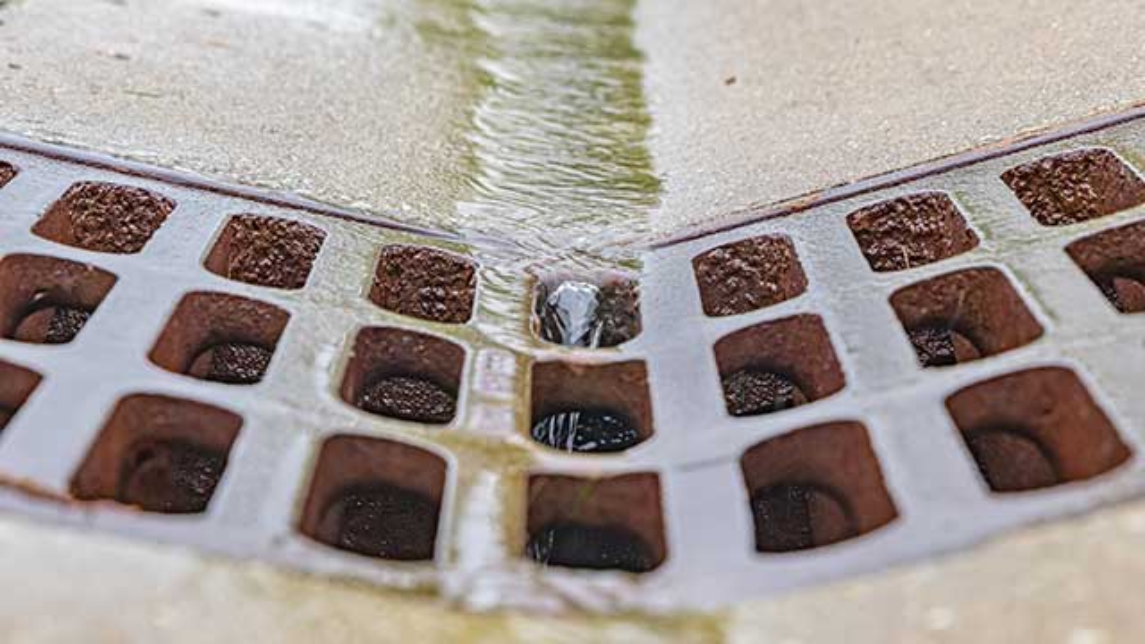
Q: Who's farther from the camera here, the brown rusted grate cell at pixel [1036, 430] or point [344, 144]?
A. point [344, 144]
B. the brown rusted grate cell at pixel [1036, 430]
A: A
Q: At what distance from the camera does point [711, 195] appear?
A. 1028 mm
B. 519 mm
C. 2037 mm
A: B
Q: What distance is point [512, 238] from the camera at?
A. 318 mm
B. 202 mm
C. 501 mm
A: C
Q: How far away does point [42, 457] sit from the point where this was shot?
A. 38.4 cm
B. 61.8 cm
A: A
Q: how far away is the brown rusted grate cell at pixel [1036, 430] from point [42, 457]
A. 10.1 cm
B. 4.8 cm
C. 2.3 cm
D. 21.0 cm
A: D
